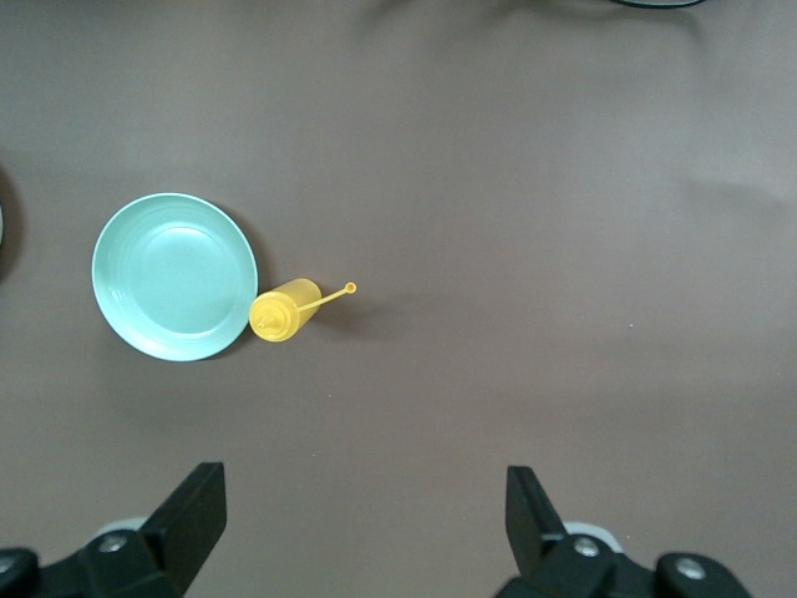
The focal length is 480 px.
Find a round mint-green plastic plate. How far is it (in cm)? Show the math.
Position in the image: (172, 264)
Edges: (174, 193), (174, 360)
Size in the image = 360 - 193 = 167 px
Real size ≈ 19.8 cm
Distance = focal length · real size / size in the image = 480 · 19.8 / 167 = 56.9 cm
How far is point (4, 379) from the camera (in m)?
0.613
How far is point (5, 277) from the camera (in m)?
0.594
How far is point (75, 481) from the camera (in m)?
0.630
